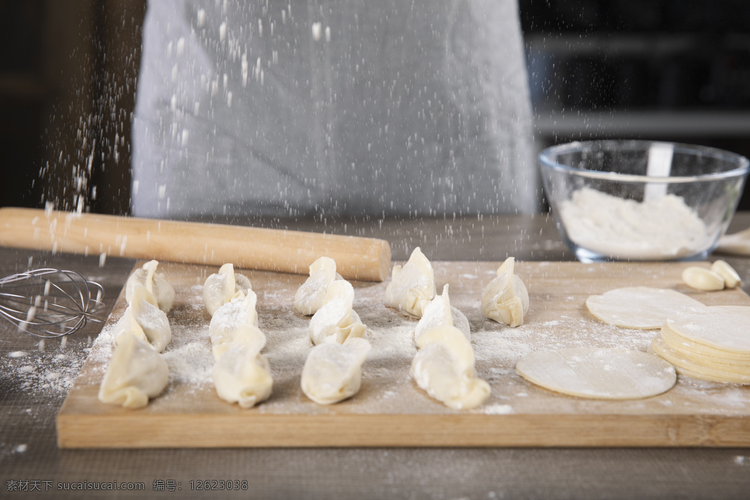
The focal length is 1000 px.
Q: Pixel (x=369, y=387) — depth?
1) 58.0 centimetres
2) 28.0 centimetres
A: 1
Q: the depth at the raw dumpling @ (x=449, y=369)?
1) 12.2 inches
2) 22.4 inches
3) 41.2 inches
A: 2
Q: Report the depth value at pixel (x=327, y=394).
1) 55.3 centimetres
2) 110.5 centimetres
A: 1
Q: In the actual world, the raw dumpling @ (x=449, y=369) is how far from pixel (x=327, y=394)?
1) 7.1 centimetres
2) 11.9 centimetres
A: 1
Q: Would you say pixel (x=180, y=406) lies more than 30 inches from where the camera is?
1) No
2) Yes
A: 1
